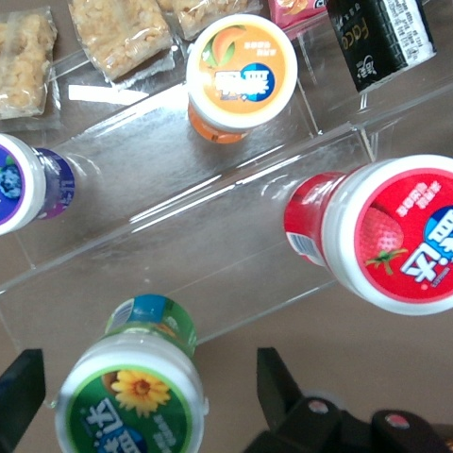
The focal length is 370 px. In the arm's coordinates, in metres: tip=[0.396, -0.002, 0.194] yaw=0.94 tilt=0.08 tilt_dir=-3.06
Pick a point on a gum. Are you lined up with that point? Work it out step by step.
Gum: at (133, 401)
Where the gripper would land: (154, 351)
Error right in the image ≈ -0.004 m
Error up in the image ≈ -0.007 m
Image right, in the arm's axes = (cos(yaw), sin(yaw)) = (cos(0.94), sin(0.94)) = (0.590, 0.808)
Image up, in the arm's axes = (-sin(yaw), cos(yaw)) = (-0.808, 0.590)
Move = error right · image right + error up · image up = -0.004 · (0.590, 0.808) + (-0.007) · (-0.808, 0.590) = (0.003, -0.007) m
Goal = tip + move = (0.396, -0.002) + (0.003, -0.007) = (0.399, -0.009) m
Length of the move = √(0.003² + (-0.007)²) = 0.008 m
Lined up (within 0.02 m)? 0.008 < 0.02, so yes
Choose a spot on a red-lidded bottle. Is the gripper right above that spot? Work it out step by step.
Red-lidded bottle: at (398, 237)
Where the gripper would land: (154, 351)
Error right in the image ≈ 0.087 m
Error up in the image ≈ 0.050 m
Image right, in the arm's axes = (cos(yaw), sin(yaw)) = (cos(0.94), sin(0.94)) = (0.590, 0.808)
Image up, in the arm's axes = (-sin(yaw), cos(yaw)) = (-0.808, 0.590)
Move = error right · image right + error up · image up = 0.087 · (0.590, 0.808) + 0.050 · (-0.808, 0.590) = (0.011, 0.100) m
Goal = tip + move = (0.396, -0.002) + (0.011, 0.100) = (0.407, 0.098) m
Length of the move = √(0.011² + 0.100²) = 0.101 m
Lined up (within 0.02 m)? 0.101 ≥ 0.02, so no
